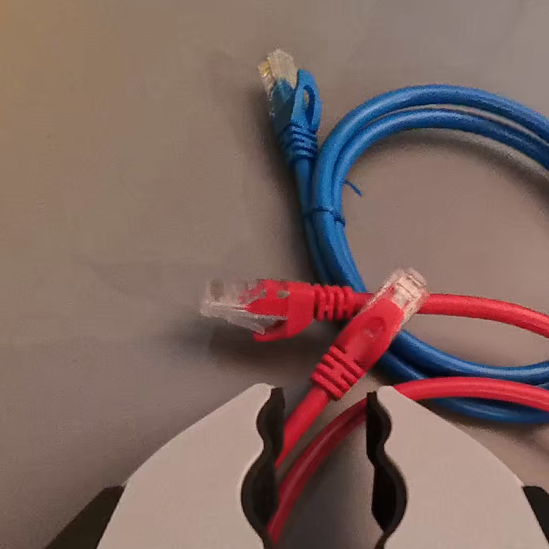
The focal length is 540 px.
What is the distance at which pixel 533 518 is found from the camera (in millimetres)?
76

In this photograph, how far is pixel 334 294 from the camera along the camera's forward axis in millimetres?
148

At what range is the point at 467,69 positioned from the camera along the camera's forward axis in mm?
234

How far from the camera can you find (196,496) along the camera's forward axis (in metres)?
0.09

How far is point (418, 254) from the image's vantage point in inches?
7.29

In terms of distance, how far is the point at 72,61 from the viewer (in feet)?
0.69

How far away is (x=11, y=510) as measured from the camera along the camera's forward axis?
0.425ft
